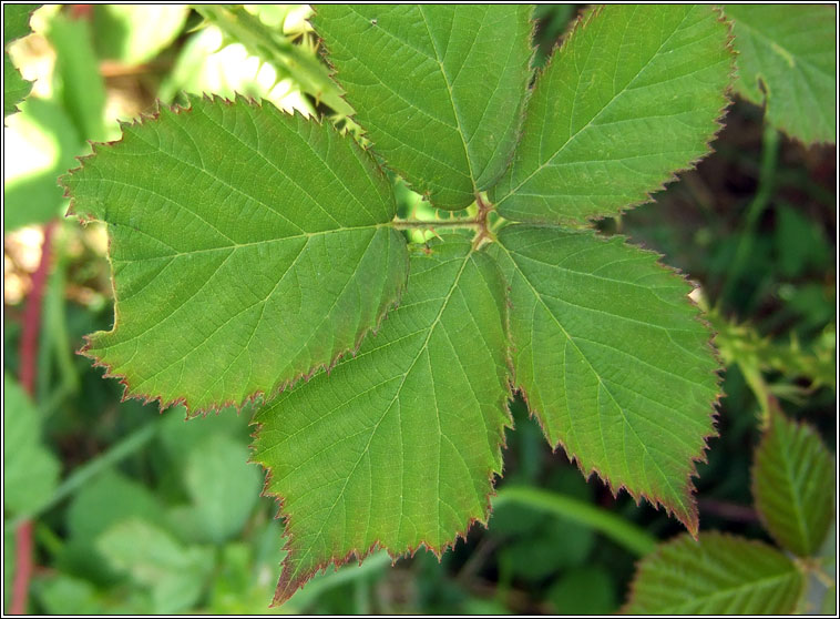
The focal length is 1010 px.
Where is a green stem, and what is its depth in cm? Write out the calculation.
Location: (581, 516)
Endpoints: (502, 488), (655, 544)
Size in the image = √((655 - 502)² + (544 - 488)²) = 163 px
Physical size ≈ 4.1 cm
Depth = focal length · physical size / size in the image = 1010 · 4.1 / 163 = 25.4 cm
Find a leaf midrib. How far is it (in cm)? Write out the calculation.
Location: (383, 416)
Endpoints: (297, 571), (472, 250)
Size in the image = √((472 - 297)² + (571 - 250)²) = 366 px
Physical size ≈ 6.0 cm
Depth = focal length · physical size / size in the image = 1010 · 6.0 / 366 = 16.6 cm
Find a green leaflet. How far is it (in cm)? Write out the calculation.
Location: (397, 426)
Endpoints: (284, 599), (497, 270)
Size in the image = √((497 - 284)² + (599 - 270)²) = 392 px
Physical size ≈ 6.5 cm
Depth = focal length · physical size / size in the image = 1010 · 6.5 / 392 = 16.7 cm
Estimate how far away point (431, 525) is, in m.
0.17
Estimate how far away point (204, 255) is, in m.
0.16
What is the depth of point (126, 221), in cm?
15.3
